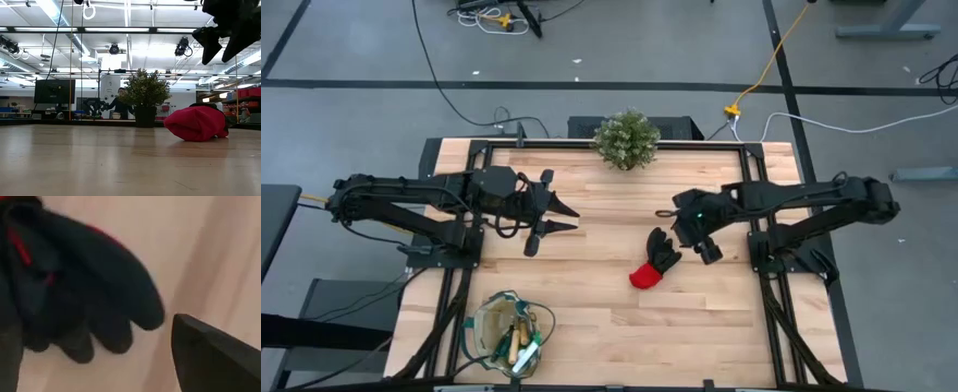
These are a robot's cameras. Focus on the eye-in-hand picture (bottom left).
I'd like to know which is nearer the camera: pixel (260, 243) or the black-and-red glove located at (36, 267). black-and-red glove located at (36, 267)
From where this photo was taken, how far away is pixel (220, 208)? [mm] 310
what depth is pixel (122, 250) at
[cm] 22.8
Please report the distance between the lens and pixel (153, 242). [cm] 28.7
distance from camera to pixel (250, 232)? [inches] 12.5
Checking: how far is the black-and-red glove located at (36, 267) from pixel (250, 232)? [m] 0.193
